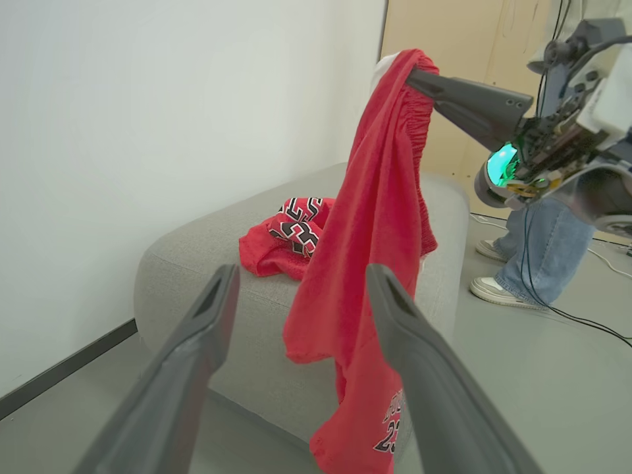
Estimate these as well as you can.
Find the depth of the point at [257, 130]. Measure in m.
1.118 m
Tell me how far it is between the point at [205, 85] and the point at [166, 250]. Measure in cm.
51.4 cm
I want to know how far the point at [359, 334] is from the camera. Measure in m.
0.269 m
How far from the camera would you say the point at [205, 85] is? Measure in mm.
868 mm
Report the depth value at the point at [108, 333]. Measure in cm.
79.9 cm
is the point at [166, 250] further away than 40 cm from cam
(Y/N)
Y
